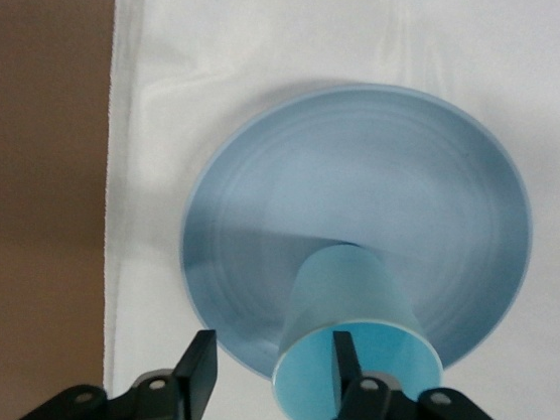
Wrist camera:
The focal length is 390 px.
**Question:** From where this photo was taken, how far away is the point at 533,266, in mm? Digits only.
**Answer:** 241

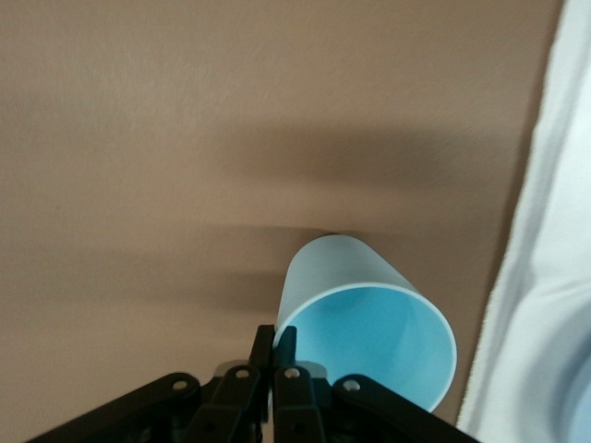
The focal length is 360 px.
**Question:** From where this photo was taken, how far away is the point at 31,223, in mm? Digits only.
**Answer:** 207

